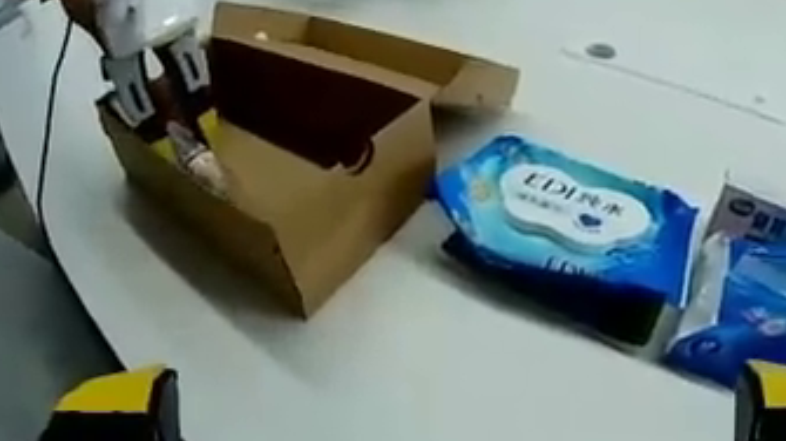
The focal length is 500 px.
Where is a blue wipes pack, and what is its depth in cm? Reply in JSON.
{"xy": [543, 212], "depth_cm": 32.1}
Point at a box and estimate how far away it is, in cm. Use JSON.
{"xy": [324, 148], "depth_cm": 44.5}
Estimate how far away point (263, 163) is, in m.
0.439
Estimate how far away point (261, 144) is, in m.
0.464
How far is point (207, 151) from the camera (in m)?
0.390
